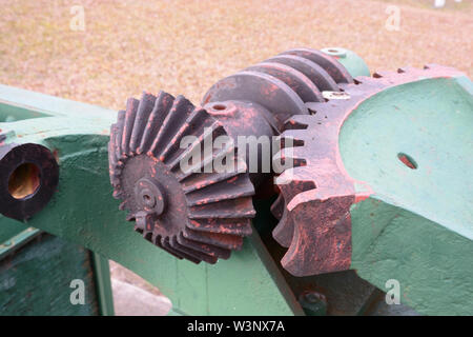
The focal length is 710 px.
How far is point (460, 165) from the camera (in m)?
0.769
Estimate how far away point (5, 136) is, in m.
0.763
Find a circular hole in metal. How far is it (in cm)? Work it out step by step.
Pixel: (24, 181)
Edge pixels: (14, 197), (36, 165)
Span in pixels = sqrt((36 - 14)**2 + (197 - 165)**2) = 39 px
Physical span ~ 4.3 cm
Depth = focal length * physical span / span in pixels = 710 * 4.3 / 39 = 78.3 cm
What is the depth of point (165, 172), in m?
0.679
